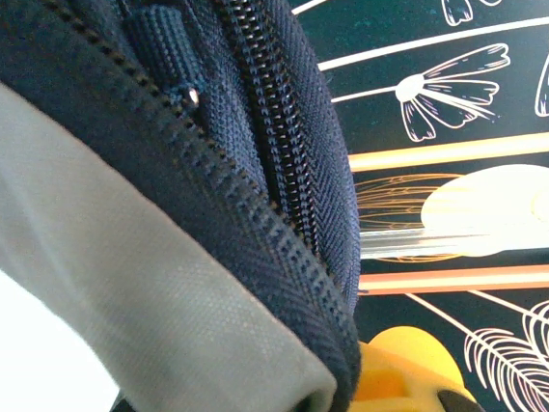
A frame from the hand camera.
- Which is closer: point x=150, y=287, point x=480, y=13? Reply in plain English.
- Out of point x=150, y=287 and point x=480, y=13, closest to the camera is point x=150, y=287.
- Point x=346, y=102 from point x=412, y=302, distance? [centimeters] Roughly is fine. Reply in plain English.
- Point x=346, y=102 and point x=412, y=302 sit about 43 cm from each other.
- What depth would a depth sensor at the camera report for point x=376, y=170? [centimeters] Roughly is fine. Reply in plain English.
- Point x=376, y=170 is at a depth of 60 cm.
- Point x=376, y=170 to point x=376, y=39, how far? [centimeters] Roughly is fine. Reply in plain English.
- The straight-line distance between point x=376, y=170 and point x=376, y=39 is 24 cm.
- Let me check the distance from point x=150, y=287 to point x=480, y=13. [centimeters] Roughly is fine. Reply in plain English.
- A straight line from point x=150, y=287 to point x=480, y=13 would be 44 cm long.
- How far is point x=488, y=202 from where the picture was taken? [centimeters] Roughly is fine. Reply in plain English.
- The depth at point x=488, y=202 is 66 cm.
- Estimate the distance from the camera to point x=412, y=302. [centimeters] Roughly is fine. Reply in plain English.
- From the viewpoint of this photo, point x=412, y=302 is 72 cm away.
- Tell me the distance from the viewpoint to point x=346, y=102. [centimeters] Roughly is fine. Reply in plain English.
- Point x=346, y=102 sits 49 cm from the camera.
